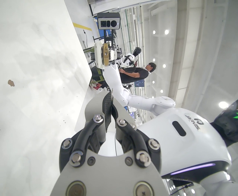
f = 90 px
1. Roughly how far is pixel [142, 147] from pixel [21, 78] in the actual scene?
Roughly 27.0 cm
2. What's the difference between how far pixel [21, 78] is and how far pixel [142, 147] is from the camera?
Roughly 12.1 cm
3. Is pixel [78, 53] less than 30 cm from the camera? (yes/no)
No
4. Find the real distance, not the image one, between pixel [120, 4] and pixel [140, 41].
Roughly 189.3 cm
5. Okay, pixel [52, 45] versus pixel [140, 41]: which one's closer to the camera?
Pixel [52, 45]
